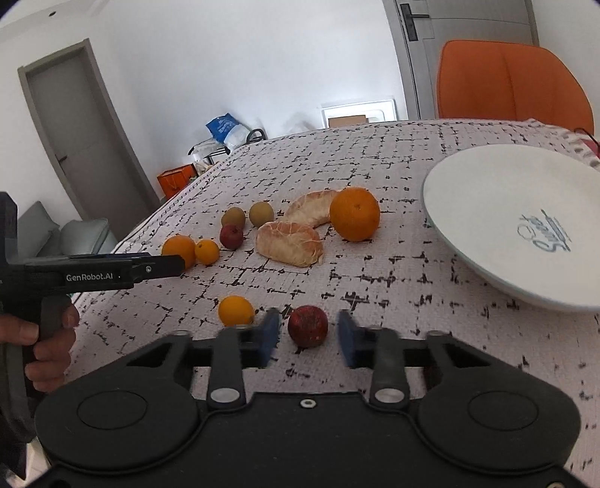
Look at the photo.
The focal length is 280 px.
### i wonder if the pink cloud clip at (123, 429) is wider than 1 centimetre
I don't see any pink cloud clip in this image.

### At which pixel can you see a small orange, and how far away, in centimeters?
(235, 310), 17.8 centimetres

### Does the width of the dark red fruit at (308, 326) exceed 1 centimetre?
yep

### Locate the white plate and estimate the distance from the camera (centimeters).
(469, 180), 21.2 centimetres

